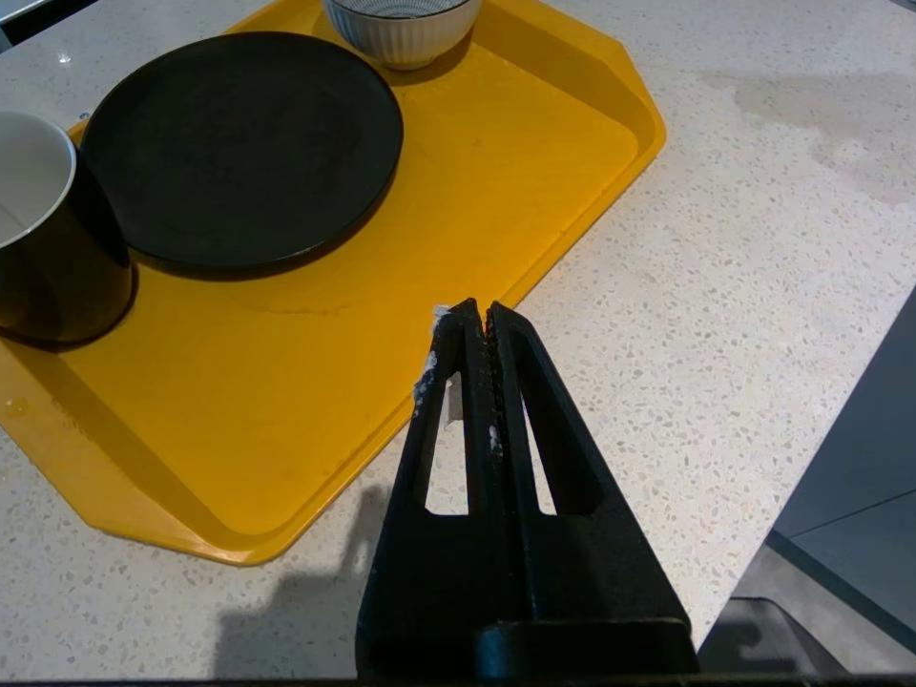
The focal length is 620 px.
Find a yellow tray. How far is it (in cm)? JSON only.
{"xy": [197, 426], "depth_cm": 32.5}
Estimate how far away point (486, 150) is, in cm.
41.7
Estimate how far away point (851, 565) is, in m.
0.960
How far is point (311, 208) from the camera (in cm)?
37.9
